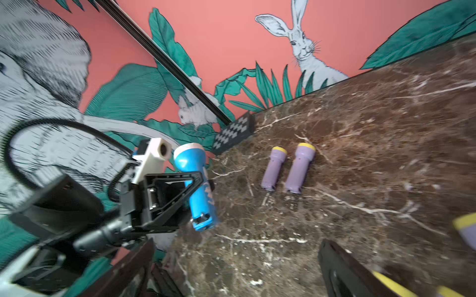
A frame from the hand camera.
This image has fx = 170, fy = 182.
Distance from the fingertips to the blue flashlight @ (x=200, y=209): 12cm.
